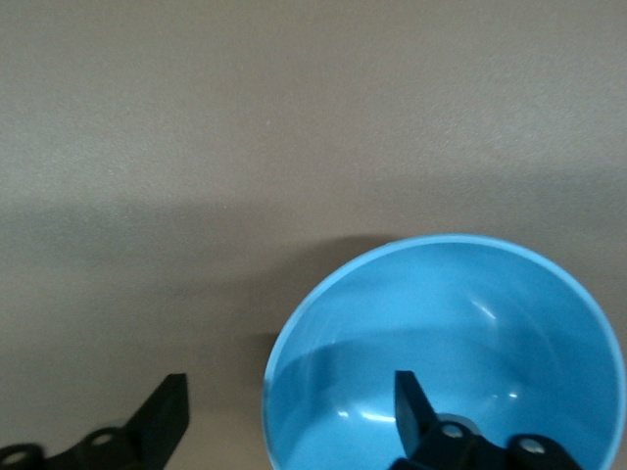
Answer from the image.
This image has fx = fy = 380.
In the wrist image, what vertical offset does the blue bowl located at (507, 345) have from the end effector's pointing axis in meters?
0.014 m up.
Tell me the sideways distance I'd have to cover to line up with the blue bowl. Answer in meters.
0.097 m to the right.
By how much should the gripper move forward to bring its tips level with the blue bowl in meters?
~0.008 m.
